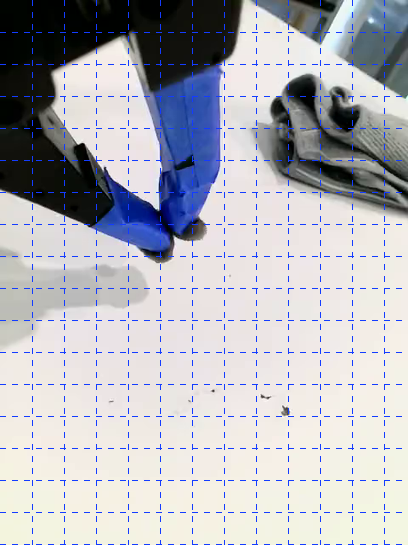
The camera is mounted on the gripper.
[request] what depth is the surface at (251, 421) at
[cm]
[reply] 13.6 cm or so.
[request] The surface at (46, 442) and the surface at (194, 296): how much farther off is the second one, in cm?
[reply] By about 5.7 cm.
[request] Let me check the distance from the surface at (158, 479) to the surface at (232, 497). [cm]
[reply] Estimated: 2.3 cm.
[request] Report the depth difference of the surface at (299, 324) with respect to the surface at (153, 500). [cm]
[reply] Just about 6.9 cm.
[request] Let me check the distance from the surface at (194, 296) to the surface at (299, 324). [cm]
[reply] roughly 5.2 cm
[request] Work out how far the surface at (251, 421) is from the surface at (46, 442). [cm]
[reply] The distance is about 6.7 cm.
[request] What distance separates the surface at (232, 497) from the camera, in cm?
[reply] It's about 11.6 cm away.
